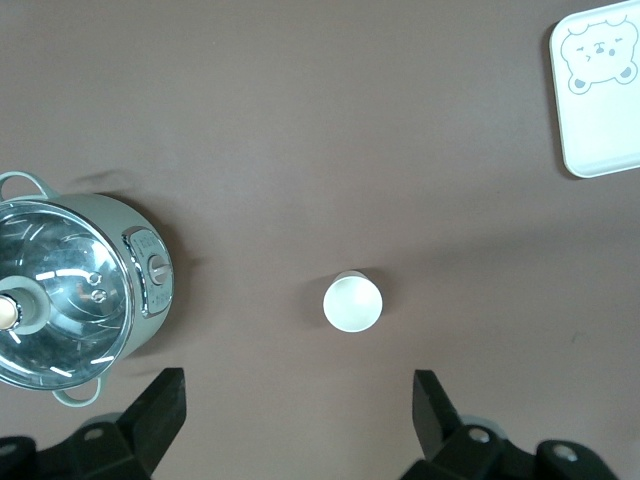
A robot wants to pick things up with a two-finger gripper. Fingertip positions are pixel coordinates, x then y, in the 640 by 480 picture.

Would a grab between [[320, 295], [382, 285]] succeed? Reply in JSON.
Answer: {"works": true}

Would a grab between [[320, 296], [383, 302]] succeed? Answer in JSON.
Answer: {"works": true}

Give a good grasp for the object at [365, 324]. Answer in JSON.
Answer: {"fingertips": [[319, 301], [384, 294]]}

